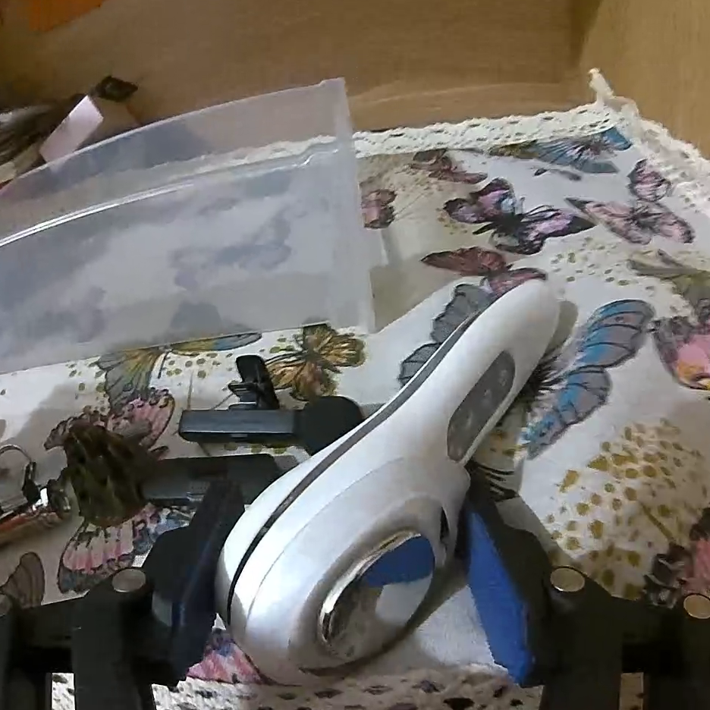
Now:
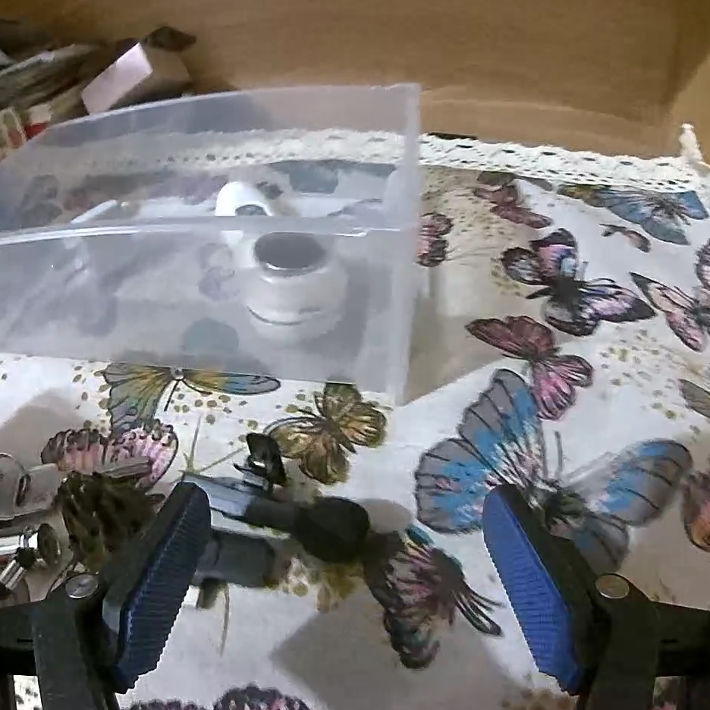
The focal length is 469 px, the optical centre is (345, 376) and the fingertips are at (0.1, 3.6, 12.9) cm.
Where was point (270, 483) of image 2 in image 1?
[263, 399]
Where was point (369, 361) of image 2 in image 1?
[339, 304]
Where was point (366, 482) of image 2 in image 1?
[354, 393]
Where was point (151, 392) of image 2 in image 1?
[143, 367]
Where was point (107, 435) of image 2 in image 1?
[107, 412]
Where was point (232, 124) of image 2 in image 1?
[184, 153]
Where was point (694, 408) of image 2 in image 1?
[646, 274]
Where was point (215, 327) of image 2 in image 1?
[195, 308]
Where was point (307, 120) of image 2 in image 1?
[251, 138]
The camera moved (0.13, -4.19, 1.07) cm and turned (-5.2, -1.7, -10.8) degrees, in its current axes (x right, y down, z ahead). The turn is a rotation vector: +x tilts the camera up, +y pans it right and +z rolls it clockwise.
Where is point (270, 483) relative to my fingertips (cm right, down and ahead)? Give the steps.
Match in image 1: (263, 399)
Lens distortion: small
Corrected for the turn = (263, 399) rotated by (5.2, 1.7, 10.8) degrees = (278, 342)
Parallax in y = 342 − 483 = -141 px
Pixels from centre = 342 − 376 = -34 px
Depth = (focal length × move down − pixels from centre × move ahead) / parallax = (469 × (-4.19) − (-34) × 1.07) / (-141) = (-1965.11 − (-36.38)) / (-141) = -1928.73 / (-141) = 13.7 cm
Right of the camera = (x − centre x) × depth / focal length = (270 − 345) × 13.7 / 469 = -2.2 cm
Down from the camera = (y − centre y) × depth / focal length = (483 − 376) × 13.7 / 469 = 3.1 cm
From the fingertips = (right, down, depth) − fingertips = (-2.2, 3.1, 13.7) − (0.1, 3.6, 12.9) = (-2.3, -0.5, 0.8) cm
Is that point where the fingertips would close? maybe
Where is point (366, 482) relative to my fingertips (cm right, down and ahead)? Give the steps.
Match in image 1: (354, 393)
Lens distortion: small
Corrected for the turn = (354, 393) rotated by (5.2, 1.7, 10.8) degrees = (369, 353)
Parallax in y = 353 − 482 = -129 px
Pixels from centre = 353 − 376 = -23 px
Depth = (focal length × move down − pixels from centre × move ahead) / parallax = (469 × (-4.19) − (-23) × 1.07) / (-129) = (-1965.11 − (-24.61)) / (-129) = -1940.5 / (-129) = 15.0 cm
Right of the camera = (x − centre x) × depth / focal length = (366 − 345) × 15.0 / 469 = 0.7 cm
Down from the camera = (y − centre y) × depth / focal length = (482 − 376) × 15.0 / 469 = 3.4 cm
From the fingertips = (right, down, depth) − fingertips = (0.7, 3.4, 15.0) − (0.1, 3.6, 12.9) = (0.6, -0.2, 2.1) cm
Is that point where the fingertips would close? no
